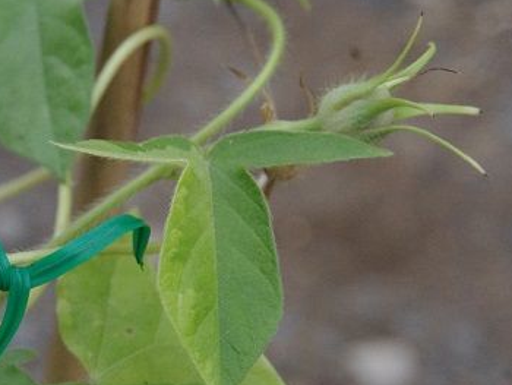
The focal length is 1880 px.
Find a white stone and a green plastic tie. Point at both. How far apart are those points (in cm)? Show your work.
White stone: pixel (382, 365), depth ≈ 83.5 cm
Green plastic tie: pixel (6, 270), depth ≈ 31.1 cm
Difference in the image plane ≈ 13.5 cm
Depth difference = 83.5 − 31.1 = 52.4 cm
Straight-line distance = √(difference in the image plane² + depth difference²) = √(13.5² + 52.4²) = 54.1 cm
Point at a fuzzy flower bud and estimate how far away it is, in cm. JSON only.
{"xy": [382, 106], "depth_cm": 31.5}
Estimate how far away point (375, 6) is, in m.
1.16
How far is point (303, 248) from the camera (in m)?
0.91
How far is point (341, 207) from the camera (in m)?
0.94
